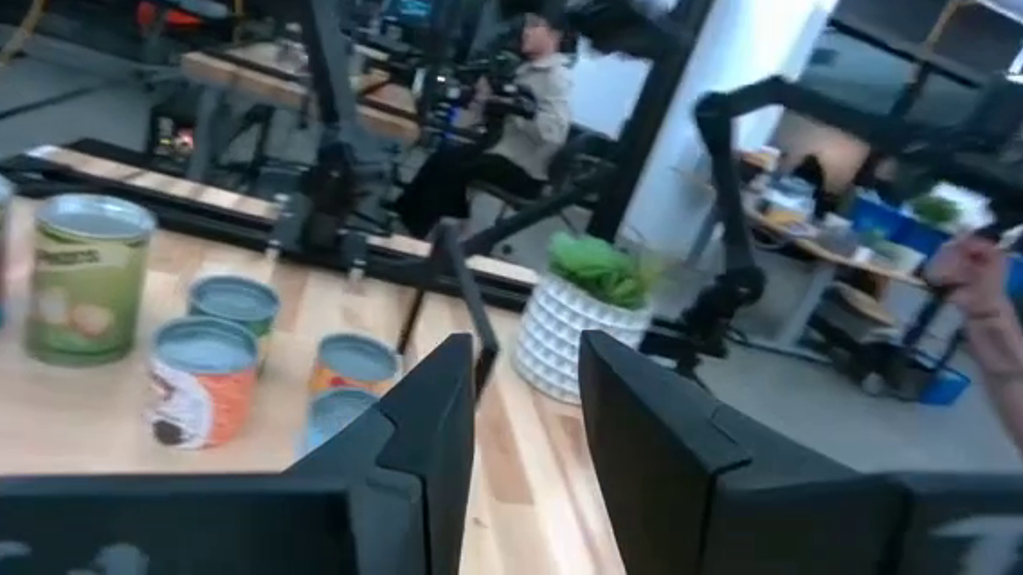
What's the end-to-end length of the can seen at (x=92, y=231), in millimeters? The actual length of the can seen at (x=92, y=231) is close to 113 mm.
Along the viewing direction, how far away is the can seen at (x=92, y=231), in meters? The can seen at (x=92, y=231) is at a depth of 0.359 m.
